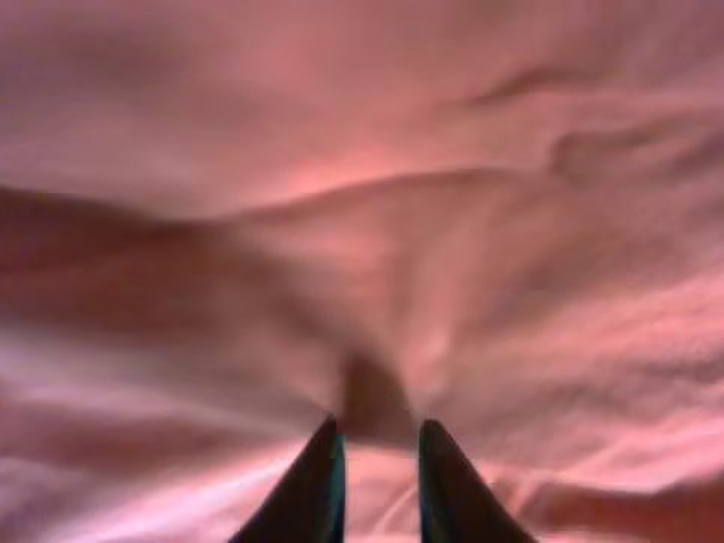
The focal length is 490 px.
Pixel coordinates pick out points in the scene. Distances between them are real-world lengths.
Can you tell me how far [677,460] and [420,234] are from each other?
0.079 meters

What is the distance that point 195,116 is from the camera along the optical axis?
7.6 centimetres

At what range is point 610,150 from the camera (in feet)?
0.243

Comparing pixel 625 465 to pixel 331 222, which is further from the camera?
pixel 625 465

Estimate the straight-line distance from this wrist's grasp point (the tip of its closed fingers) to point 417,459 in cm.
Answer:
1.3

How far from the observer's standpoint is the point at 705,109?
0.229 ft

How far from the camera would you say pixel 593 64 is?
0.068 metres

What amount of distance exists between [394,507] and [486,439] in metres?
0.029

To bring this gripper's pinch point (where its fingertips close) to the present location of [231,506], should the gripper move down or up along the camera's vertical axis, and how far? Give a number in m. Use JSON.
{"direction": "down", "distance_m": 0.025}

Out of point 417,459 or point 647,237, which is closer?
point 647,237

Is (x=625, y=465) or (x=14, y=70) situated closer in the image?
(x=14, y=70)

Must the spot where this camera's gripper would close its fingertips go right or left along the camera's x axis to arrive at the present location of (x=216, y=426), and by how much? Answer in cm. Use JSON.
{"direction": "left", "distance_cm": 3.6}

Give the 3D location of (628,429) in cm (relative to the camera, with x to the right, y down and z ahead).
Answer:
(5.5, 3.3, 9.8)

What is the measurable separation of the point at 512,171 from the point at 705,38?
0.031 meters

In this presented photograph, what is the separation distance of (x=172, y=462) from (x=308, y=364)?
0.048m

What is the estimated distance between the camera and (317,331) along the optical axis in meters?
0.090

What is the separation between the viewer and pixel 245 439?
11.0cm

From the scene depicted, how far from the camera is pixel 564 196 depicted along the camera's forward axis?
0.257 ft

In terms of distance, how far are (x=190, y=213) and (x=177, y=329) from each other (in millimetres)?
25

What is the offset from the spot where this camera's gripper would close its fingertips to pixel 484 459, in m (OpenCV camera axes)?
(0.023, 0.007, 0.009)

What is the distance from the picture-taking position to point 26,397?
0.108m

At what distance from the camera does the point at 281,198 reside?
8.1 centimetres

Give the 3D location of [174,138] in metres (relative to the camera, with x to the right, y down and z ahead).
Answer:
(-0.029, -0.021, 0.078)

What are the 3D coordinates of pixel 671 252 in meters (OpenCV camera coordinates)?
(0.052, -0.003, 0.080)

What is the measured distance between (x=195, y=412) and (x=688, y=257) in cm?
10.1
